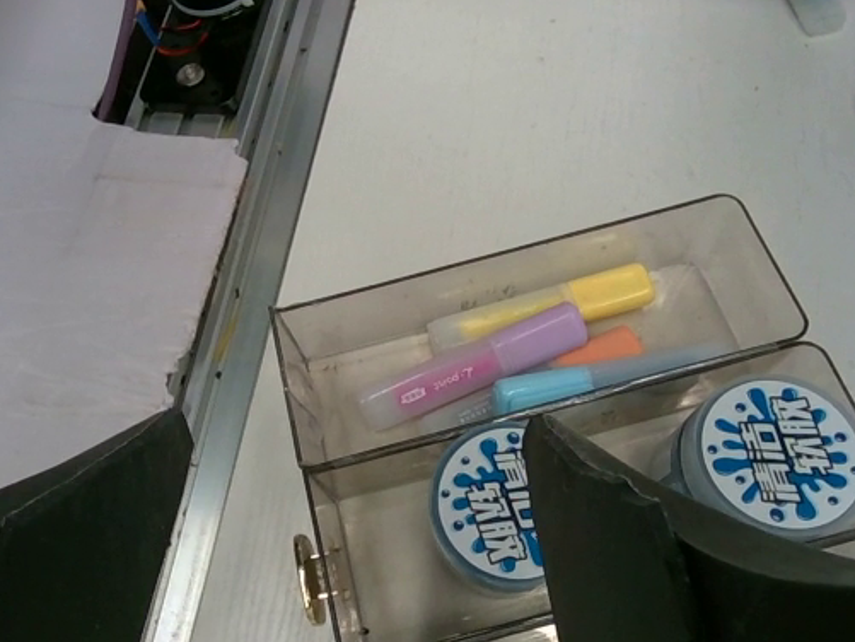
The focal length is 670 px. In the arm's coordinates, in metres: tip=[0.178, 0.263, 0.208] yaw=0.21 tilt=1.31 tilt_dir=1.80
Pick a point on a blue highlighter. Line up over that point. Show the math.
Blue highlighter: pixel (516, 393)
Where the gripper would land: (401, 555)
Gap right in the image: about 0.056 m
Gap up in the image: about 0.066 m
Image right, in the arm's axes = (cos(yaw), sin(yaw)) = (cos(0.21), sin(0.21)) = (0.978, 0.208)
Image up, in the arm's axes = (-sin(yaw), cos(yaw)) = (-0.208, 0.978)
Move = gap right * image right + gap up * image up = 0.056 * (0.978, 0.208) + 0.066 * (-0.208, 0.978) = (0.041, 0.076) m
Target = tip + move = (0.178, 0.263) + (0.041, 0.076) = (0.219, 0.339) m
Length of the move = sqrt(0.041^2 + 0.076^2) = 0.086 m
Lined up before moving (within 0.02 m)? 0.086 >= 0.02, so no
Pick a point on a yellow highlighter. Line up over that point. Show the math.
Yellow highlighter: pixel (615, 291)
Where the gripper would land: (401, 555)
Gap right in the image: about 0.113 m
Gap up in the image: about 0.126 m
Image right, in the arm's axes = (cos(yaw), sin(yaw)) = (cos(0.21), sin(0.21)) = (0.978, 0.208)
Image up, in the arm's axes = (-sin(yaw), cos(yaw)) = (-0.208, 0.978)
Move = gap right * image right + gap up * image up = 0.113 * (0.978, 0.208) + 0.126 * (-0.208, 0.978) = (0.084, 0.147) m
Target = tip + move = (0.178, 0.263) + (0.084, 0.147) = (0.262, 0.410) m
Length of the move = sqrt(0.084^2 + 0.147^2) = 0.169 m
Lined up before moving (within 0.02 m)? 0.169 >= 0.02, so no
